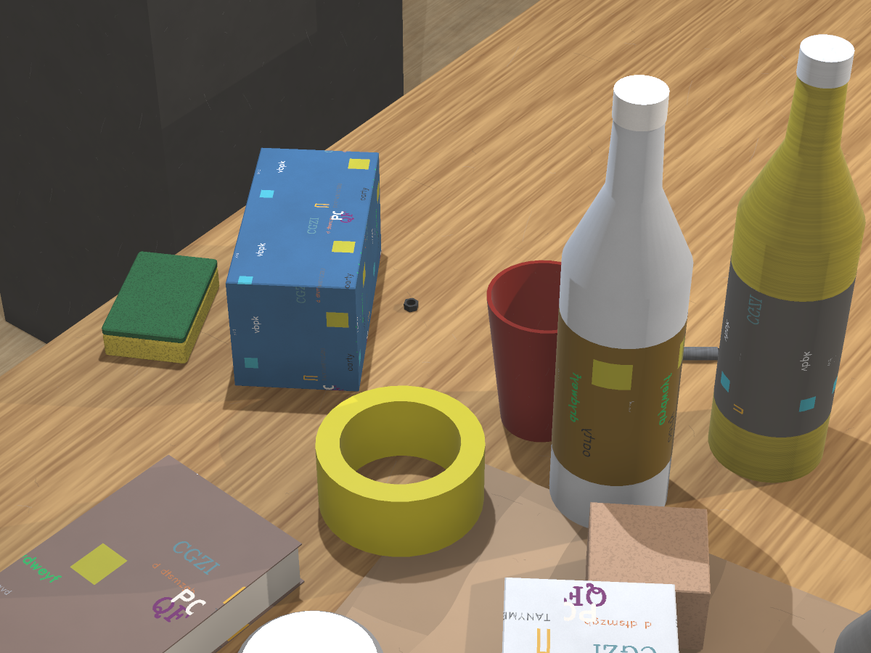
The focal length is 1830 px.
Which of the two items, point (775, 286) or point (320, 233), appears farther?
point (320, 233)

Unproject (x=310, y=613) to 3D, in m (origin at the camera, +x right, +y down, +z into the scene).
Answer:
(-0.072, 0.165, 1.050)

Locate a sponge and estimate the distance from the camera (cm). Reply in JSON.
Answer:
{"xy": [161, 307], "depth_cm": 128.3}

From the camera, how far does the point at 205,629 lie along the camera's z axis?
3.471 feet

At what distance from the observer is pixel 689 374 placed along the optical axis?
1.266m

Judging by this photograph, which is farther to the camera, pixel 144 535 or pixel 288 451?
pixel 288 451

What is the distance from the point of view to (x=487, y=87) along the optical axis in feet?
5.097

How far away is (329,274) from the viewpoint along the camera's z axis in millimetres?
1206

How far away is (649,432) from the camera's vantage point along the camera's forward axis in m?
1.101

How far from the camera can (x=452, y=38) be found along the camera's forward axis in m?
3.260

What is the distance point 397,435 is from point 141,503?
0.572 ft

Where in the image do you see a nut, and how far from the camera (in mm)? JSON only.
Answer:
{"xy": [409, 302], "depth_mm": 1324}

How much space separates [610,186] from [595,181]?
0.432 meters

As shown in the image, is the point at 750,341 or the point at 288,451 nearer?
the point at 750,341

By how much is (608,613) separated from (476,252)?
1.400ft

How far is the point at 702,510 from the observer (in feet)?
3.587

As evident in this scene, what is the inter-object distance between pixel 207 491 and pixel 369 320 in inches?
8.76

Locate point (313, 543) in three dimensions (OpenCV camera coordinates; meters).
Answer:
(-0.076, 0.136, 1.142)

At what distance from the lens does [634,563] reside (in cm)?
106.0
